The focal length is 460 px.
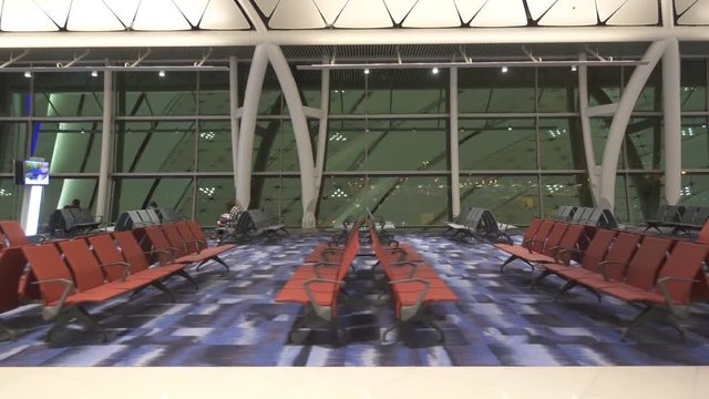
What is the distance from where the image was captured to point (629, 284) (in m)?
4.63

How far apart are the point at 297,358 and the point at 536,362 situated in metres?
1.83

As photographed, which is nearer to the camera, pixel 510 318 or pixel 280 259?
pixel 510 318

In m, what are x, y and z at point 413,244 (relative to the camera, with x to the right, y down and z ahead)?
(1.59, 1.20, 12.20)

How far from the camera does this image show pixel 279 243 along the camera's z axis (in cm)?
1273

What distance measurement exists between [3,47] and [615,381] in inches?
661

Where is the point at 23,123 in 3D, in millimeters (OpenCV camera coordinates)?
(-12505, -2870, 17234)

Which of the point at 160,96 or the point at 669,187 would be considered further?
the point at 160,96

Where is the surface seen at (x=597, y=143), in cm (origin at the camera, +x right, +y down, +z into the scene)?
(879, -202, 1647)

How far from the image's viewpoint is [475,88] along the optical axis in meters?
17.1

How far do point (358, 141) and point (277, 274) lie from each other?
33.1 feet

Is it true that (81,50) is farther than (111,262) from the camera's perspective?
Yes

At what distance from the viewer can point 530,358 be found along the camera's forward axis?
3543 mm

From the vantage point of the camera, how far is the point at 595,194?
15656mm

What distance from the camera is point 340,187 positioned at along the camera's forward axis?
664 inches

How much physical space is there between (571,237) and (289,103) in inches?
417

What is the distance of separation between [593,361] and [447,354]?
3.57 ft

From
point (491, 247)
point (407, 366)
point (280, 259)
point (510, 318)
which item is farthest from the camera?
point (491, 247)

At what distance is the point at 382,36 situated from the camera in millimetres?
12953

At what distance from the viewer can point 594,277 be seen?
199 inches

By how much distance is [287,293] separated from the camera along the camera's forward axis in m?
4.22

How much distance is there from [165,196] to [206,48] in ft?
18.4

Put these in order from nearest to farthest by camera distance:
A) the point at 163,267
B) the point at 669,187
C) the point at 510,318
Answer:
1. the point at 510,318
2. the point at 163,267
3. the point at 669,187
